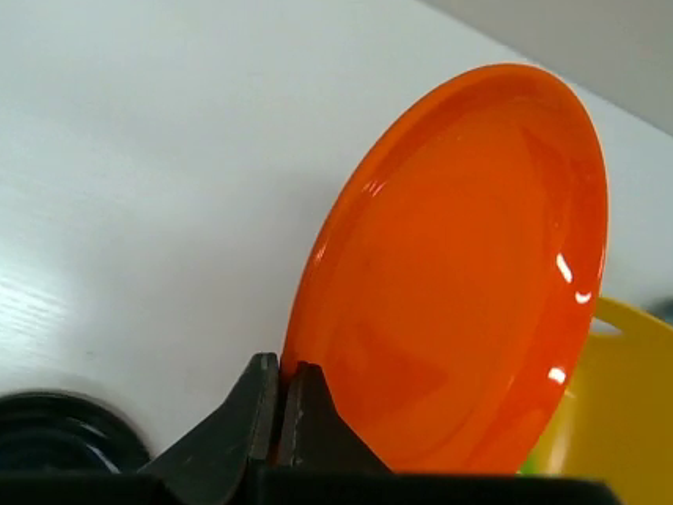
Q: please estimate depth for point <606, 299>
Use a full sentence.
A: Seen from the camera, point <606, 299> lies at a depth of 14.6 in.
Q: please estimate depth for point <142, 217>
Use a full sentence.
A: Seen from the camera, point <142, 217> lies at a depth of 15.2 in.
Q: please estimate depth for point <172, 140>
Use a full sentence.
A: Seen from the camera, point <172, 140> lies at a depth of 15.7 in.
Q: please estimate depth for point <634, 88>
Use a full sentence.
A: Seen from the camera, point <634, 88> lies at a depth of 20.1 in.
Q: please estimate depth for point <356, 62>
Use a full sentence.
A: Seen from the camera, point <356, 62> lies at a depth of 17.8 in.
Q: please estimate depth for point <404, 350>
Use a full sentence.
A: Seen from the camera, point <404, 350> lies at a depth of 7.4 in.
